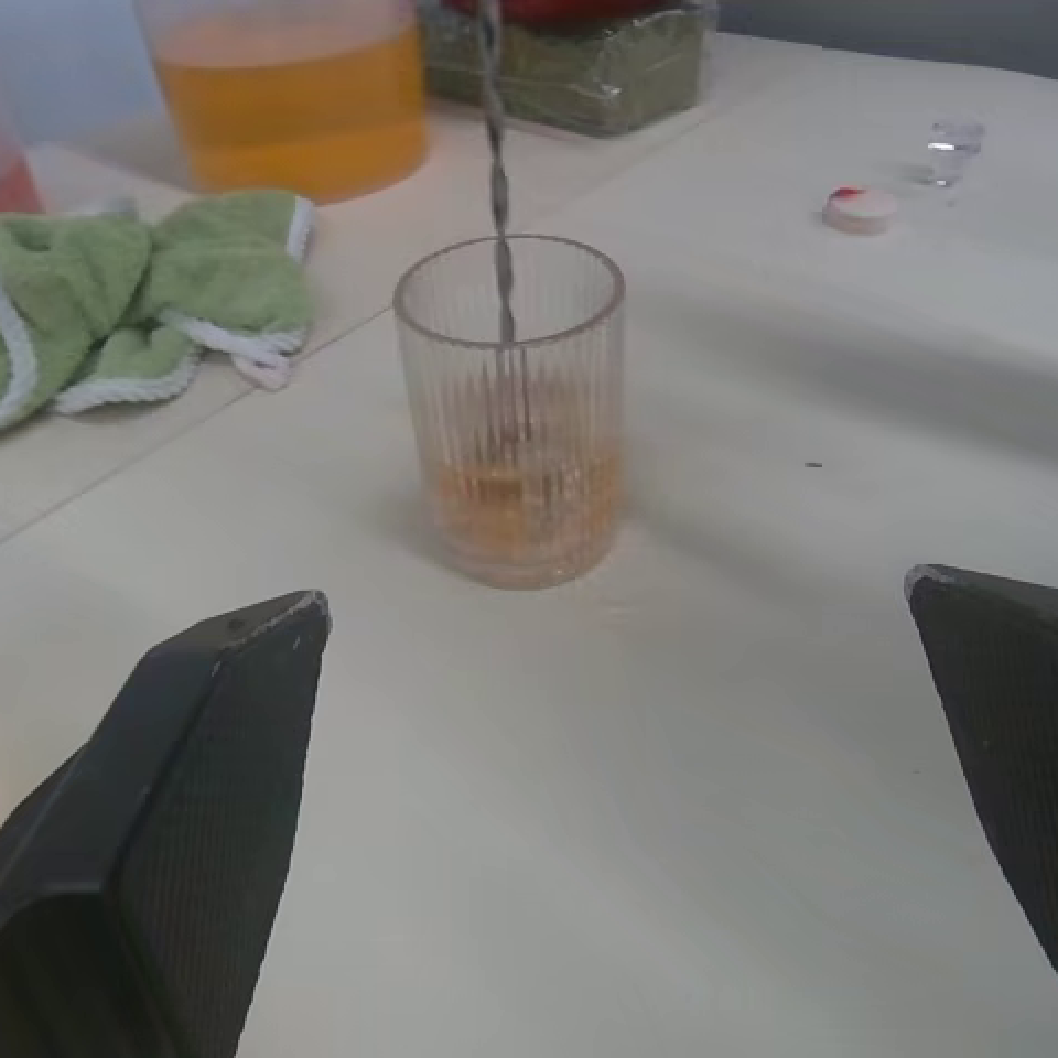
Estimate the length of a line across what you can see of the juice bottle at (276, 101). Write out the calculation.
Real size ≈ 14.6 cm
Edge pixels: (168, 101), (422, 101)
Apparent size = 422 - 168 = 254 px
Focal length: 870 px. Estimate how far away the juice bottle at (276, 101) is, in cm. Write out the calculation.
Depth = focal length * real size / apparent size = 870 * 14.6 / 254 = 50.0 cm
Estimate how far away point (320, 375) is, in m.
0.39
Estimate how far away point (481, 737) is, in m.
0.25
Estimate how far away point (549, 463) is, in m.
0.25
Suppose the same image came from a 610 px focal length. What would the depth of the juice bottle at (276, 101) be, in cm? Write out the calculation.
Depth = focal length * real size / apparent size = 610 * 14.6 / 254 = 35.1 cm
